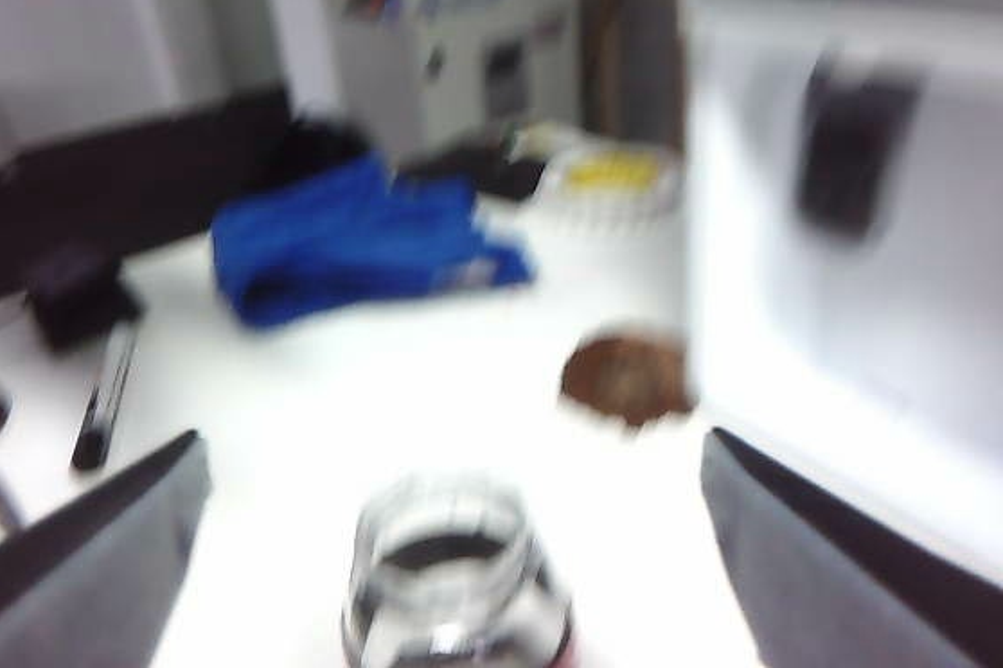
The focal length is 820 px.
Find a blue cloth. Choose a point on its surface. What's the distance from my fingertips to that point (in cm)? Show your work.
Where the fingertips would meet: at (361, 554), depth ≈ 9.6 cm
Blue cloth: at (356, 243), depth ≈ 56.6 cm
Ahead = object depth - fingertip depth = 56.6 - 9.6 = 47.0 cm
Right of the fingertips ≈ -4.7 cm
Down from the fingertips ≈ -3.2 cm
Total distance = √(ahead² + right² + down²) = √(47.0² + (-4.7)² + (-3.2)²) = 47.3 cm
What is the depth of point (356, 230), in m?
0.603
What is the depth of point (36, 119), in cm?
334.6
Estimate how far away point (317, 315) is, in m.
0.546
